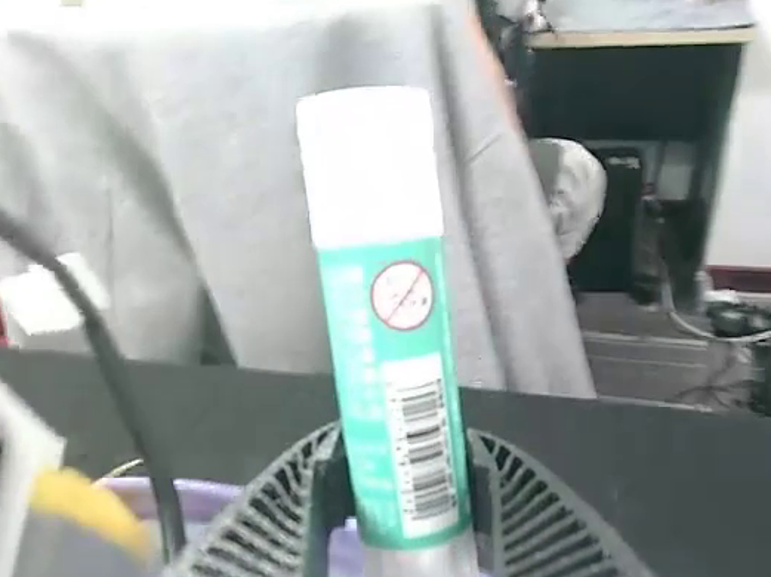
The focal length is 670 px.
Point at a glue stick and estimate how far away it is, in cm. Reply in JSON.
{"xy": [391, 352], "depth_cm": 11.3}
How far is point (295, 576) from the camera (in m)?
0.090
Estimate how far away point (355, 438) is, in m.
0.119
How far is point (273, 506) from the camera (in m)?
0.103
